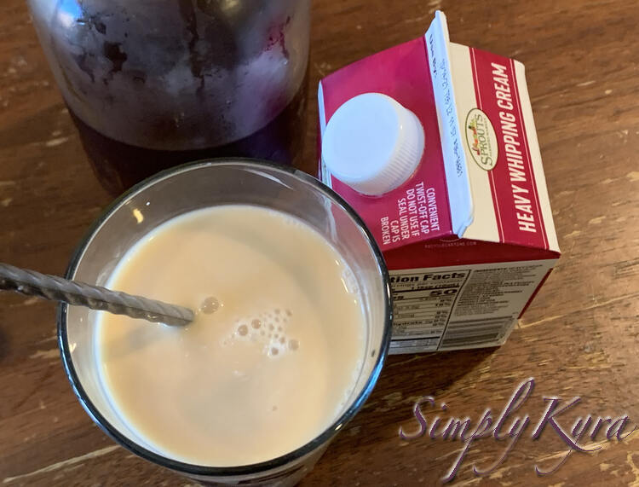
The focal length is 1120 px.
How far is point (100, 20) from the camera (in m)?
0.352
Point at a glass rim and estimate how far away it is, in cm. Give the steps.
Position in the image: (261, 464)
Edges: (113, 438), (343, 200)
Span in pixels = √((343 − 113)² + (438 − 200)²) = 331 px
True span ≈ 9.5 cm
Distance from the camera = focal length × true span ÷ span in pixels = 1120 × 9.5 ÷ 331 = 32.1 cm
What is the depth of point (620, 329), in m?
0.403
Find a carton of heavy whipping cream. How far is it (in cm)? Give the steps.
Position in the image: (444, 186)
Edges: (403, 45), (487, 344)
Span in pixels = √((487 − 403)² + (344 − 45)²) = 311 px
True span ≈ 9.8 cm
Distance from the camera = focal length × true span ÷ span in pixels = 1120 × 9.8 ÷ 311 = 35.3 cm
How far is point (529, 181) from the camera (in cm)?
35.2
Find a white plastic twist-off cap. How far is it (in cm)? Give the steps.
Position in the image: (372, 143)
Edges: (322, 159), (423, 129)
Span in pixels = √((423 − 322)² + (159 − 129)²) = 105 px
True span ≈ 3.3 cm
Distance from the camera = focal length × true span ÷ span in pixels = 1120 × 3.3 ÷ 105 = 35.2 cm
